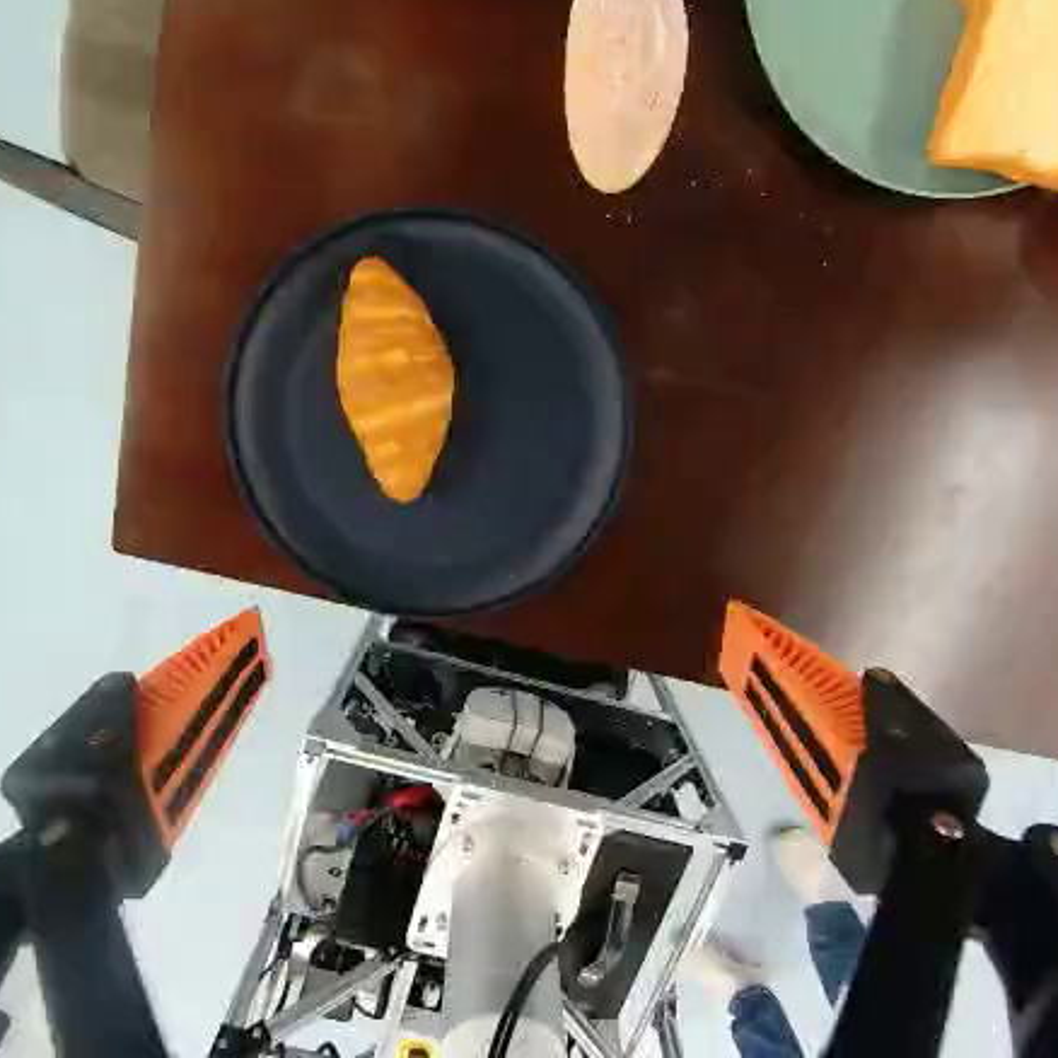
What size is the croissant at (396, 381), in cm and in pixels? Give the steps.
Physical size ≈ 13.3 cm
Opposite edges: (396, 271), (396, 498)
Size in the image = 498 − 271 = 227 px
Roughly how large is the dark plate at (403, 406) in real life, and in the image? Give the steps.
Physical size ≈ 25.4 cm
Opposite edges: (237, 347), (617, 483)
Size in the image = √((617 − 237)² + (483 − 347)²) = 404 px
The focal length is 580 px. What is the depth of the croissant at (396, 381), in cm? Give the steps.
Distance from the camera = focal length × physical size ÷ size in the image = 580 × 13.3 ÷ 227 = 34.0 cm
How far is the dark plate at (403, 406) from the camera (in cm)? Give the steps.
Distance from the camera = focal length × physical size ÷ size in the image = 580 × 25.4 ÷ 404 = 36.5 cm
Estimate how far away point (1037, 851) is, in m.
0.101
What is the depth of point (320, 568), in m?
0.385
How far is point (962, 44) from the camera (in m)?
0.307
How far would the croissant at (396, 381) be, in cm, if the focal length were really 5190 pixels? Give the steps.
Distance from the camera = focal length × physical size ÷ size in the image = 5190 × 13.3 ÷ 227 = 304.1 cm
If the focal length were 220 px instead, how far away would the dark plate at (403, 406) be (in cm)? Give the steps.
Distance from the camera = focal length × physical size ÷ size in the image = 220 × 25.4 ÷ 404 = 13.8 cm
